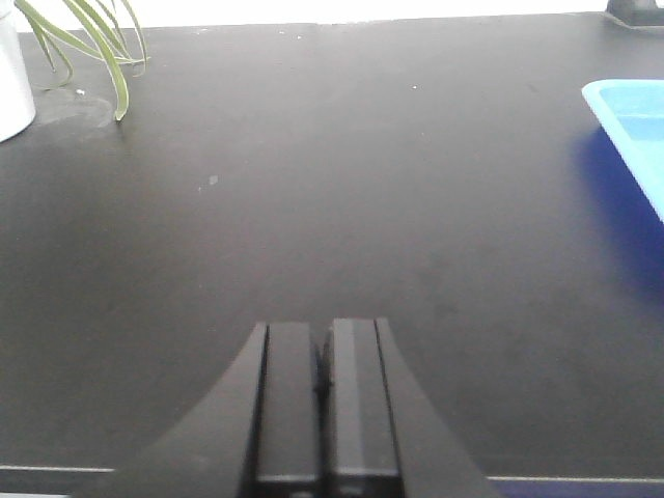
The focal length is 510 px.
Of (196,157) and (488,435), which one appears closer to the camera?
(488,435)

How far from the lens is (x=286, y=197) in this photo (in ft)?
1.359

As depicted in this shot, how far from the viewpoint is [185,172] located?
457mm

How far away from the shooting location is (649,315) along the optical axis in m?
0.294

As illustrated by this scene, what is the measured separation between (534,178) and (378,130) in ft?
0.513

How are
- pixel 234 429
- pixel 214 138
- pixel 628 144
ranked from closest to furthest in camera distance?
pixel 234 429 < pixel 628 144 < pixel 214 138

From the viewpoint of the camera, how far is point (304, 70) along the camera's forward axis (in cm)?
65.0

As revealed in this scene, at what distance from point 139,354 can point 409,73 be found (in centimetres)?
46.8

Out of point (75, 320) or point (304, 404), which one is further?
point (75, 320)

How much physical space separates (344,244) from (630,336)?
0.584ft

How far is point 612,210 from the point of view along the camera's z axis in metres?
0.377

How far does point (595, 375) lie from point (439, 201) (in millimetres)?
171

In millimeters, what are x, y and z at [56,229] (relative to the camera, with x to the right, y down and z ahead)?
(-202, 2, 395)

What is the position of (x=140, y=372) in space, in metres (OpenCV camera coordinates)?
(-0.098, 0.079, 0.280)

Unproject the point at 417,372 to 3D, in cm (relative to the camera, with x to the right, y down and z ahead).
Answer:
(5.0, 7.4, 26.2)

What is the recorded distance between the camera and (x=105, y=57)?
57.4 cm

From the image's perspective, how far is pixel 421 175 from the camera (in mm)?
429

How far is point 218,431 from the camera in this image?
0.257 feet

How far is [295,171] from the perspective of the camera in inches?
17.63

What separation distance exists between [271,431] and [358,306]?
229 mm

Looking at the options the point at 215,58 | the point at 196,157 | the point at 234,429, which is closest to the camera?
the point at 234,429

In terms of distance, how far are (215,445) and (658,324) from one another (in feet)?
0.975

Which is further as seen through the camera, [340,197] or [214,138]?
[214,138]
